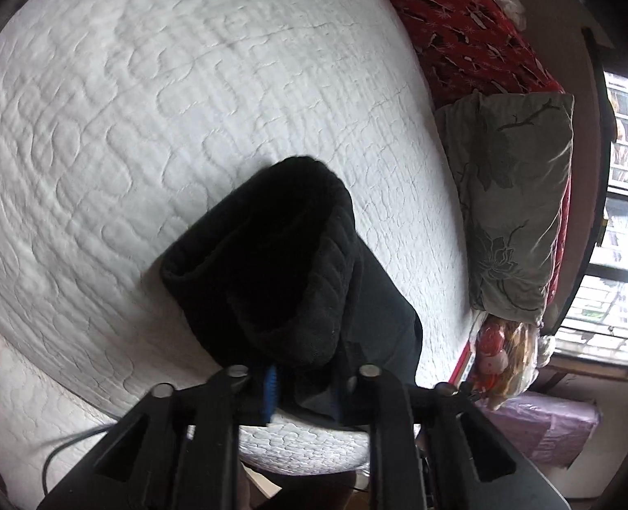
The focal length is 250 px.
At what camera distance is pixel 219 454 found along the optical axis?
42 mm

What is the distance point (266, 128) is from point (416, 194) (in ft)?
0.713

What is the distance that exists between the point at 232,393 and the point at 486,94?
0.554 m

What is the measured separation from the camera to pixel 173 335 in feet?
0.411

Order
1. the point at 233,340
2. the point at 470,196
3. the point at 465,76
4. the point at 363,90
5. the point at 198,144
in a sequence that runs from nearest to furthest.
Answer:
the point at 198,144 < the point at 233,340 < the point at 363,90 < the point at 465,76 < the point at 470,196

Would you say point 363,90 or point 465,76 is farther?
point 465,76

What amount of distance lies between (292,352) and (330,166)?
5.47 inches

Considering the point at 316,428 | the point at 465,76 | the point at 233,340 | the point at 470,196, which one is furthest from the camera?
the point at 470,196

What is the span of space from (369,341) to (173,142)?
21.1 cm

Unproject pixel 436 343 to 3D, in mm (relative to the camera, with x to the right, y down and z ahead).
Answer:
(254, 181, 452)

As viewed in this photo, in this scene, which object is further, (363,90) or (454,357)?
(454,357)

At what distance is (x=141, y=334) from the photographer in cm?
11.5

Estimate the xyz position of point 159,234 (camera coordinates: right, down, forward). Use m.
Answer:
(-0.076, -0.010, 0.107)

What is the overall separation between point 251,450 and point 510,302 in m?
0.696

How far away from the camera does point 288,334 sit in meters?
0.085

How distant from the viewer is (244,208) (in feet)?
0.407

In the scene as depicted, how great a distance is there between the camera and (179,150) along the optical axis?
0.336 feet

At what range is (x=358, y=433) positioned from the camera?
12.35 inches

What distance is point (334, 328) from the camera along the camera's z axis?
94 mm

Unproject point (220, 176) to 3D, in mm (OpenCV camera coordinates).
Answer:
(-48, -41, 120)

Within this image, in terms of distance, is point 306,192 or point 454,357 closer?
point 306,192

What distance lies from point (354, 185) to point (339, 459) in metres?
0.417

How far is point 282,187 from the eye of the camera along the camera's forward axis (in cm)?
12.7
